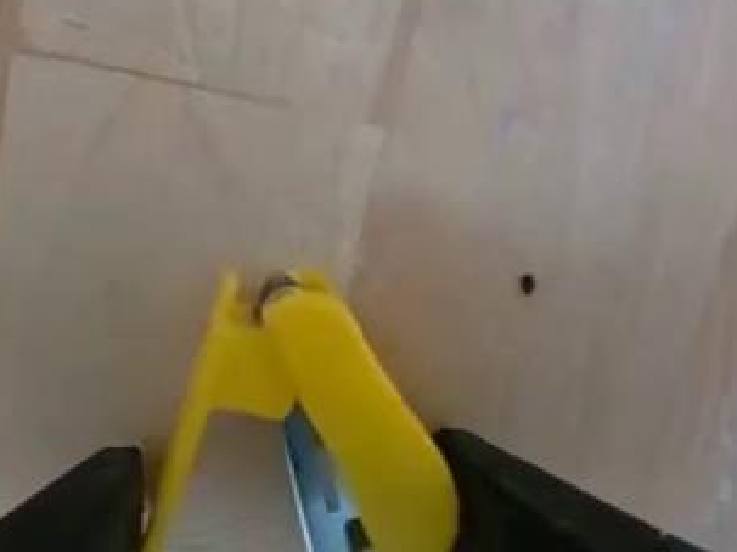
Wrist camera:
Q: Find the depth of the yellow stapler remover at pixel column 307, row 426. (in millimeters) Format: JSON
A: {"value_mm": 98}
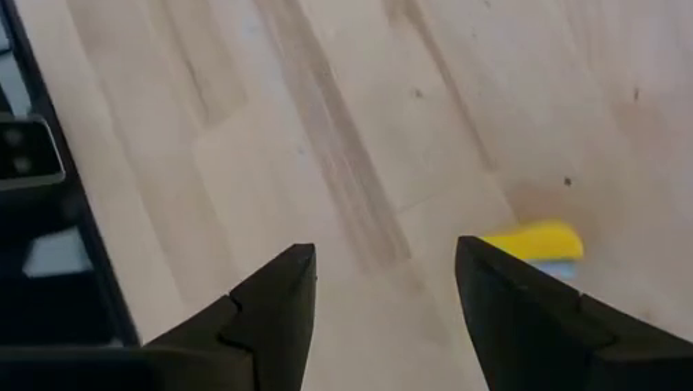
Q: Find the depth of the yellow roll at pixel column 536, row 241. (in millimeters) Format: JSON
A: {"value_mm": 170}
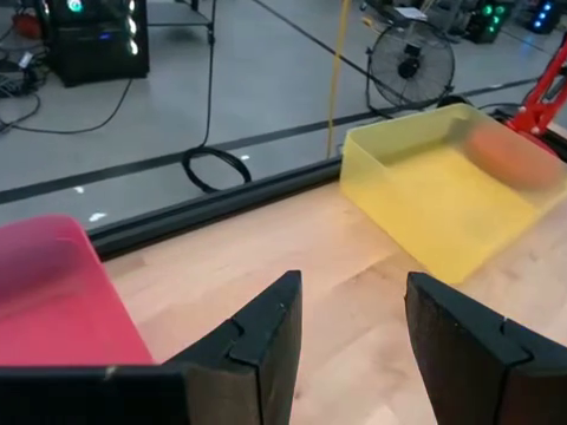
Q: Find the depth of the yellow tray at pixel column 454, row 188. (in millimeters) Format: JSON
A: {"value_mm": 480}
